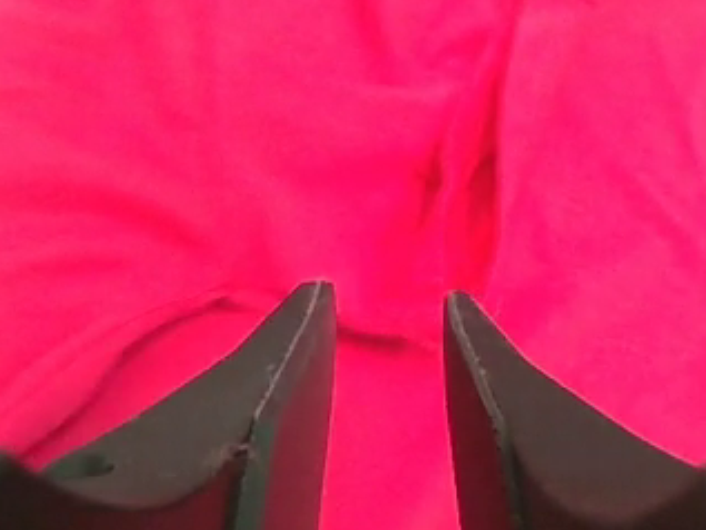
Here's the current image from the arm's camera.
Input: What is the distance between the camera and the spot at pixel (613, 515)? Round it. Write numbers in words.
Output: four centimetres
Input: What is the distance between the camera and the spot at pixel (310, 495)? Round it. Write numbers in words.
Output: eleven centimetres
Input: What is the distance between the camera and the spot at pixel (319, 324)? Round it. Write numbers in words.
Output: thirteen centimetres
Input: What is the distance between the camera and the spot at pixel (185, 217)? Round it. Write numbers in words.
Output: twenty-four centimetres
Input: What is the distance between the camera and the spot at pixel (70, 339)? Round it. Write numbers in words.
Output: twenty-two centimetres
